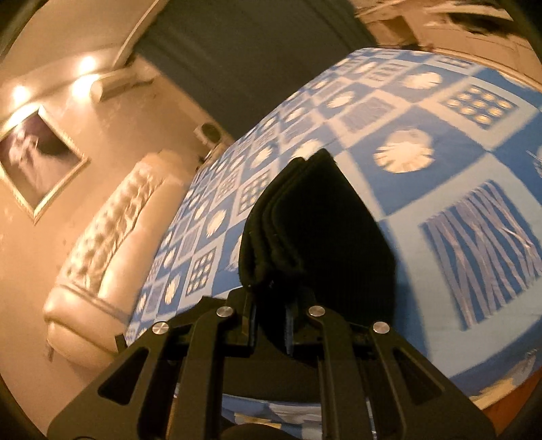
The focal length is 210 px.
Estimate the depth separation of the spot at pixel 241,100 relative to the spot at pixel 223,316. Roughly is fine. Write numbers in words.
Eight feet.
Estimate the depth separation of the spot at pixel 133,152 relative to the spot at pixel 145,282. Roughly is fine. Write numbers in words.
Two feet.
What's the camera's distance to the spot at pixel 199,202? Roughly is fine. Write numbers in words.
Four feet.
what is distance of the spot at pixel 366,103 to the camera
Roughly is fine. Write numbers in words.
Two feet.
